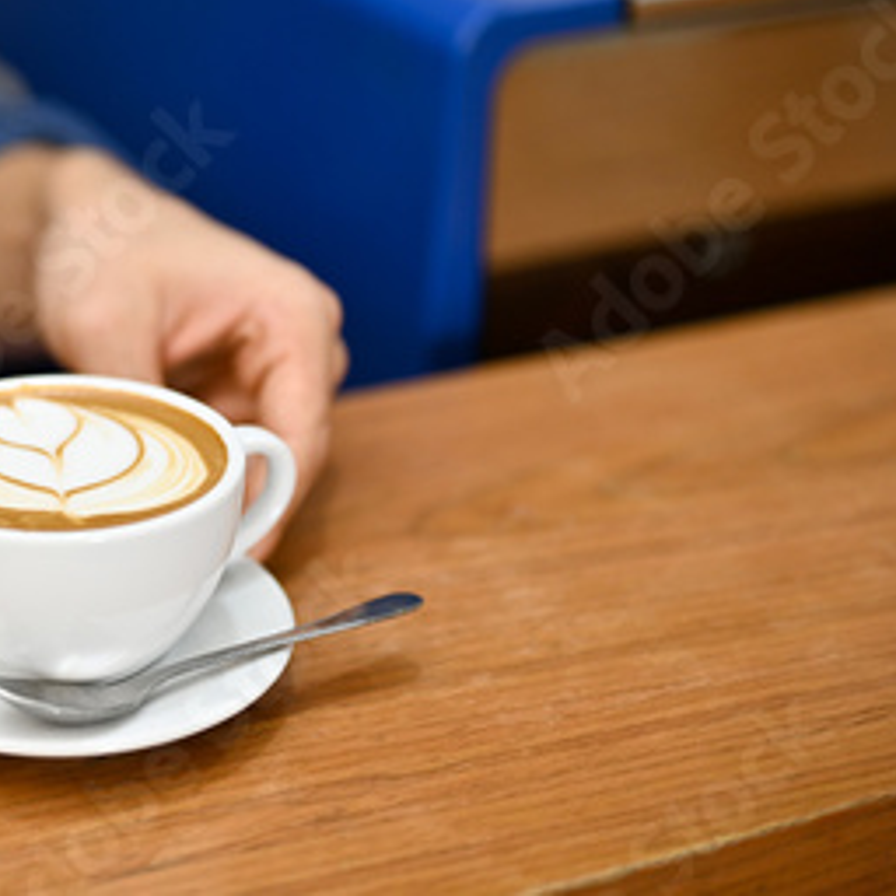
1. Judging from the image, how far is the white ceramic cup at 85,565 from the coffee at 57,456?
Approximately 0.06 metres
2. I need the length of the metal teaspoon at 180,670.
Approximately 0.13 metres
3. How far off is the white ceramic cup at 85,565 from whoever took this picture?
Approximately 0.85 metres
